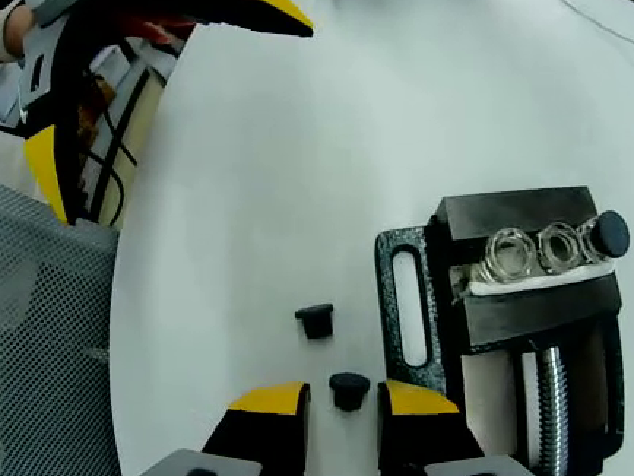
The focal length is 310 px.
Using depth, how far is the rubber stopper at (349,387) from pixel (474,111)? (in centimetres) Digits only.
Answer:
18.8
Looking from the camera, how much further away is pixel (209,390) than the rubber stopper at (349,387)? (in centimetres) Digits only.
Answer:
2.4
What's the range from the camera to pixel (469,308)? (in centimetres) Digits only.
Answer:
9.9
For this image, determine the depth of pixel (474,111). (in centimetres) Digits only.
Answer:
18.1
How far is pixel (469,308) away from pixel (235,317)? (in centimetres) Digits only.
Answer:
11.8
